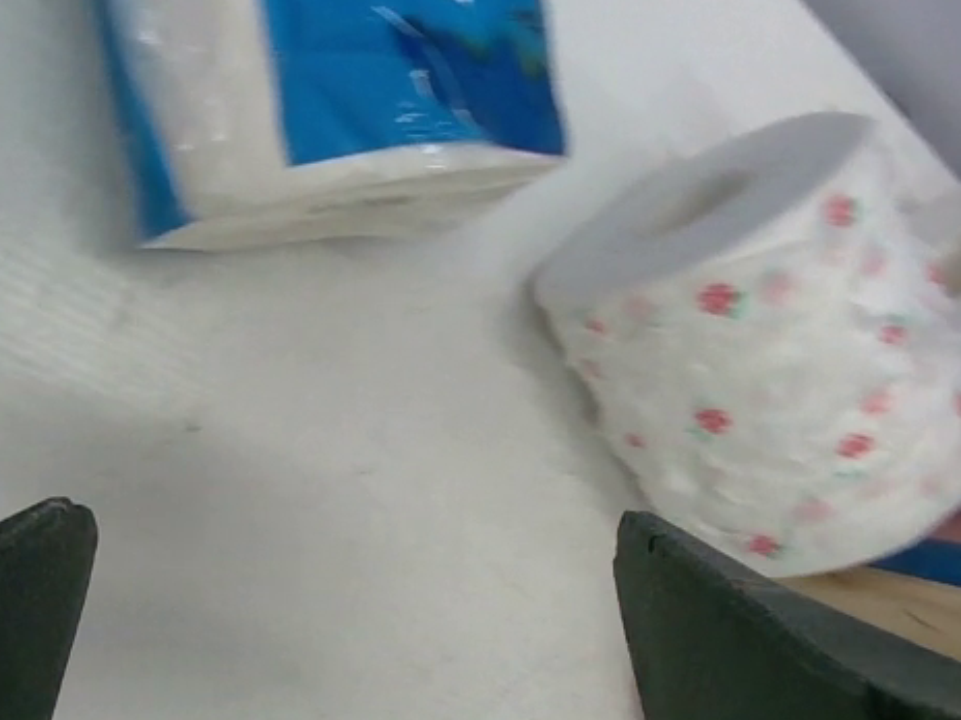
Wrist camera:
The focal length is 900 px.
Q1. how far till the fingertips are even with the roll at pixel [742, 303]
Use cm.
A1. About 10.2 centimeters.

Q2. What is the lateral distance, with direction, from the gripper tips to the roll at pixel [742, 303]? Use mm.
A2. For the roll at pixel [742, 303]: 104 millimeters to the right.

